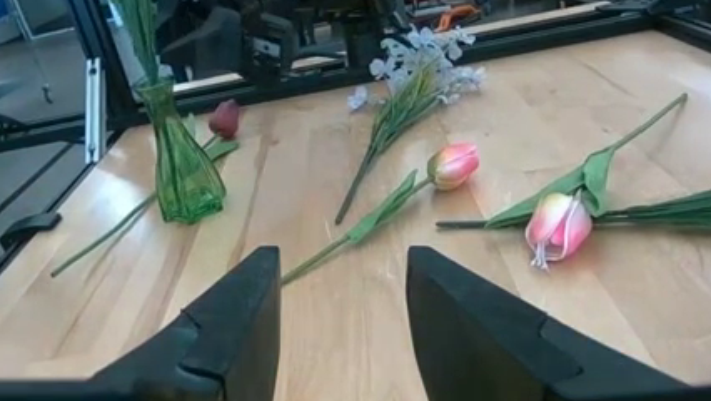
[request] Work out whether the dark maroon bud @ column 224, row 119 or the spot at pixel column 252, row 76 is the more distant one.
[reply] dark maroon bud @ column 224, row 119
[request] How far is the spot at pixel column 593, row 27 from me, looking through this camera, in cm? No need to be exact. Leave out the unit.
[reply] 72
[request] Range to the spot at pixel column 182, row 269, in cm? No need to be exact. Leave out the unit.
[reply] 42
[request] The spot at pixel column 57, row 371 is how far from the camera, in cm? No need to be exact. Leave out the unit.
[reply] 34
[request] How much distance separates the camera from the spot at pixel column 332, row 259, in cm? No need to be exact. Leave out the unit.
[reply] 40
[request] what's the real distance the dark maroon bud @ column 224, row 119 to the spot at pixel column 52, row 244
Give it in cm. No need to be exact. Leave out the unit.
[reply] 24
